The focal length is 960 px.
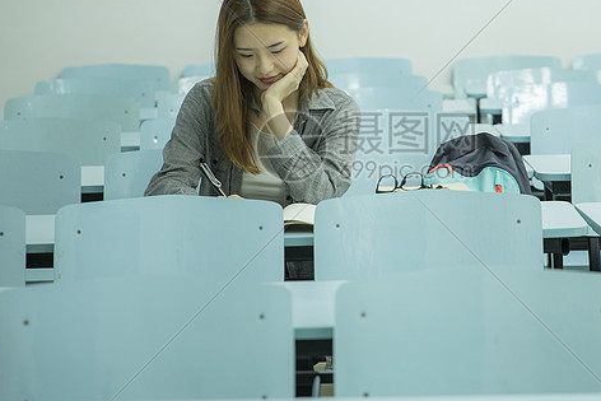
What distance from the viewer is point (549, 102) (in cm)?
391

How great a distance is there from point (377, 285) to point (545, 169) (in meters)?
1.53

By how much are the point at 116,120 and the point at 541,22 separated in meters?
2.74

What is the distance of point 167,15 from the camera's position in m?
5.61

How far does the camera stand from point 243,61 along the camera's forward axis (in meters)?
2.43

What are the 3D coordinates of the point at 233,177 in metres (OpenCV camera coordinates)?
(-0.17, -0.06, 2.50)

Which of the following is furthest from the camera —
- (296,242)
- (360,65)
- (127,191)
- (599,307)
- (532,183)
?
(360,65)

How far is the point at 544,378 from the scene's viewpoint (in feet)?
4.56

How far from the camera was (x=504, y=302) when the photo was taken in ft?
4.58

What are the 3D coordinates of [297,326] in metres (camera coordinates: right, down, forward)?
(0.00, 0.20, 1.54)

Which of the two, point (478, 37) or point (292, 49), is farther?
point (478, 37)

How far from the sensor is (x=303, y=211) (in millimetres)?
2220

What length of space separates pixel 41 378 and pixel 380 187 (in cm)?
132

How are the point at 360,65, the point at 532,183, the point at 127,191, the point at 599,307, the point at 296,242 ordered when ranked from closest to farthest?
the point at 599,307 < the point at 296,242 < the point at 127,191 < the point at 532,183 < the point at 360,65

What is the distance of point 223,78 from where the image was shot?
96.6 inches

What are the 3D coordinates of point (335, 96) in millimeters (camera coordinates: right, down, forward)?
(94, -279, 2568)

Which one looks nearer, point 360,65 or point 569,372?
point 569,372

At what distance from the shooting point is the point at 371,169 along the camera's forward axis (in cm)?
289

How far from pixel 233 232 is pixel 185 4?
3.89 meters

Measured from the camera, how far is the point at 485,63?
5.44 metres

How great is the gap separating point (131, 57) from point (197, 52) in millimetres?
384

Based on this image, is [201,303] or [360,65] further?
[360,65]

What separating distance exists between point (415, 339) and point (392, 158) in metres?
1.54
